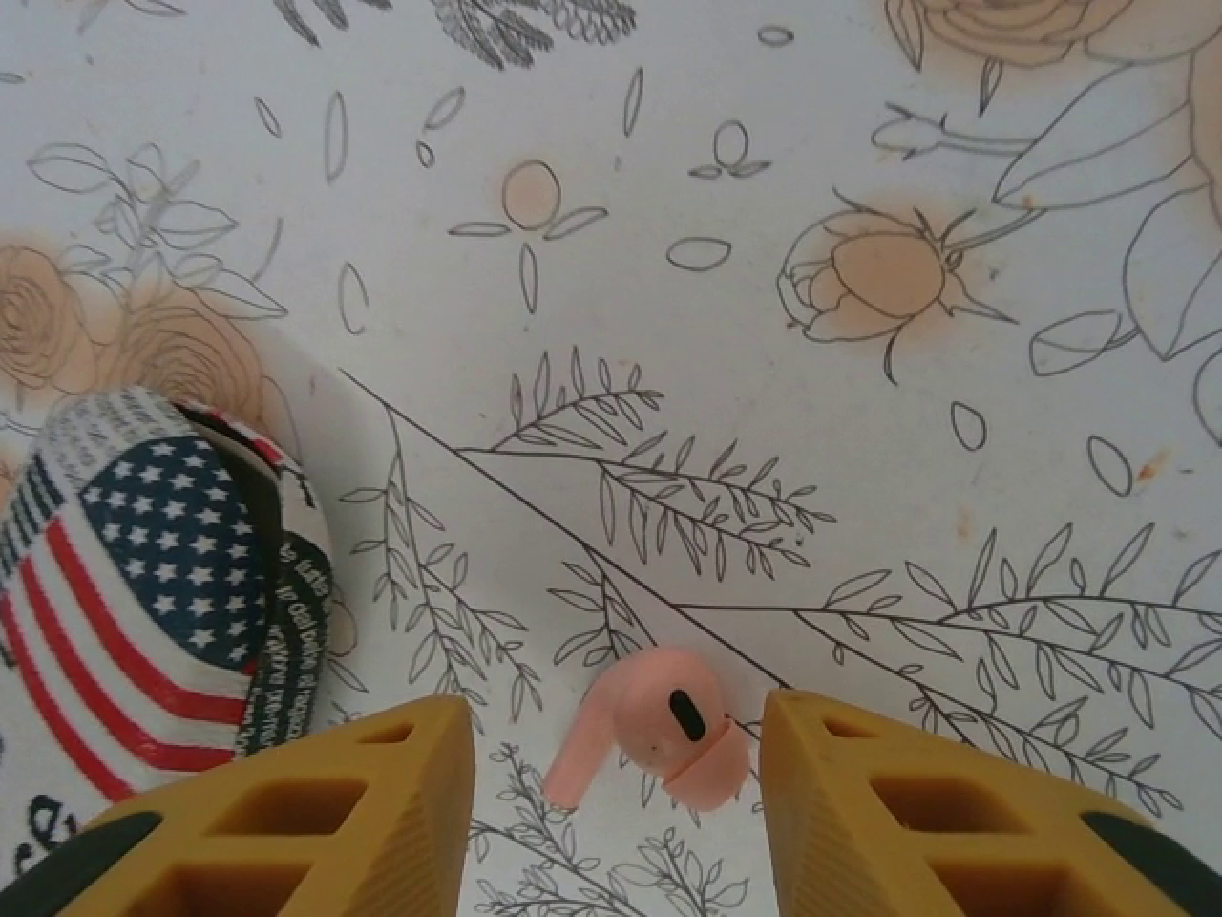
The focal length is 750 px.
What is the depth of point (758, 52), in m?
0.09
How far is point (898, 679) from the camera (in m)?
0.10
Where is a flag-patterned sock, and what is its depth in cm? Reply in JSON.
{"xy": [167, 568], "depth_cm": 9.9}
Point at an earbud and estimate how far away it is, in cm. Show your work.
Pixel: (655, 705)
Edges: (572, 728), (742, 730)
Span in the image = sqrt((742 - 572)^2 + (730 - 728)^2) = 170 px
True span: about 2.5 cm
Distance = focal length * true span / span in the image = 750 * 2.5 / 170 = 11.0 cm
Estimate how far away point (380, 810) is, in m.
0.07
